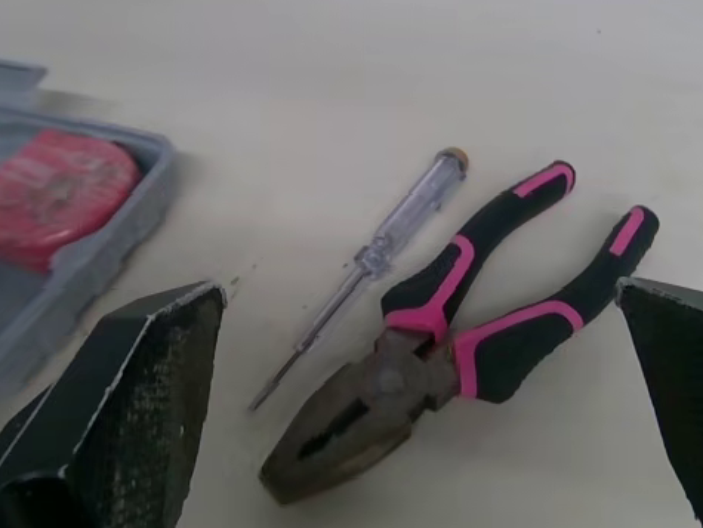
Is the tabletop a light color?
Yes, it's off-white.
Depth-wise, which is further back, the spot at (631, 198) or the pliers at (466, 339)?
the spot at (631, 198)
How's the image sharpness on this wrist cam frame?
It's a bit soft and grainy overall, but the main shapes are still clear.
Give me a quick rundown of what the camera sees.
A pair of pliers with black and pink grips lies on a pale surface next to a screwdriver with a clear handle. A grey container with a red item inside is at the left edge. Dark gripper fingers show at the lower left and right.
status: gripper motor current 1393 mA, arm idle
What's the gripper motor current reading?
1393 mA
